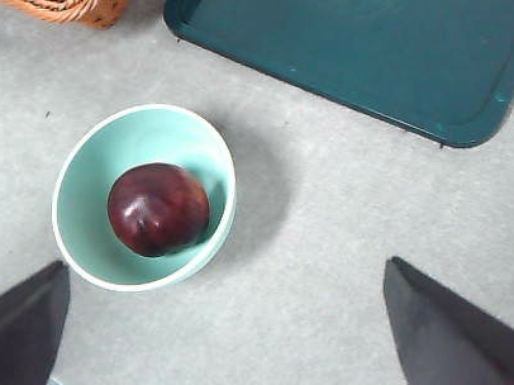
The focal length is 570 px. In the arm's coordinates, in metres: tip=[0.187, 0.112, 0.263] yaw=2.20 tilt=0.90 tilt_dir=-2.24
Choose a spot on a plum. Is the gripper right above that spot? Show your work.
Plum: at (158, 208)
Going straight down, the gripper lands at: (356, 380)
Error right in the picture ≈ -0.100 m
Error up in the picture ≈ 0.090 m
Picture right, in the arm's axes = (cos(yaw), sin(yaw)) = (cos(2.20), sin(2.20)) = (-0.589, 0.808)
Picture up, in the arm's axes = (-sin(yaw), cos(yaw)) = (-0.808, -0.589)
Move = error right × picture right + error up × picture up = -0.100 × (-0.589, 0.808) + 0.090 × (-0.808, -0.589) = (-0.014, -0.134) m
Goal = tip + move = (0.187, 0.112) + (-0.014, -0.134) = (0.173, -0.022) m
Distance to move = √((-0.014)² + (-0.134)²) = 0.135 m
Lined up (within 0.02 m)? 0.135 ≥ 0.02, so no
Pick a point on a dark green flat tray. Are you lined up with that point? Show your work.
Dark green flat tray: at (369, 3)
Going straight down, the gripper lands at: (356, 380)
Error right in the picture ≈ 0.035 m
Error up in the picture ≈ 0.253 m
Picture right, in the arm's axes = (cos(yaw), sin(yaw)) = (cos(2.20), sin(2.20)) = (-0.589, 0.808)
Picture up, in the arm's axes = (-sin(yaw), cos(yaw)) = (-0.808, -0.589)
Move = error right × picture right + error up × picture up = 0.035 × (-0.589, 0.808) + 0.253 × (-0.808, -0.589) = (-0.225, -0.121) m
Goal = tip + move = (0.187, 0.112) + (-0.225, -0.121) = (-0.038, -0.009) m
Distance to move = √((-0.225)² + (-0.121)²) = 0.255 m
Lined up (within 0.02 m)? 0.255 ≥ 0.02, so no
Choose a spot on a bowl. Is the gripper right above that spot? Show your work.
Bowl: at (84, 174)
Going straight down, the gripper lands at: (356, 380)
Error right in the picture ≈ -0.161 m
Error up in the picture ≈ 0.124 m
Picture right, in the arm's axes = (cos(yaw), sin(yaw)) = (cos(2.20), sin(2.20)) = (-0.589, 0.808)
Picture up, in the arm's axes = (-sin(yaw), cos(yaw)) = (-0.808, -0.589)
Move = error right × picture right + error up × picture up = -0.161 × (-0.589, 0.808) + 0.124 × (-0.808, -0.589) = (-0.005, -0.203) m
Goal = tip + move = (0.187, 0.112) + (-0.005, -0.203) = (0.182, -0.091) m
Distance to move = √((-0.005)² + (-0.203)²) = 0.203 m
Lined up (within 0.02 m)? 0.203 ≥ 0.02, so no
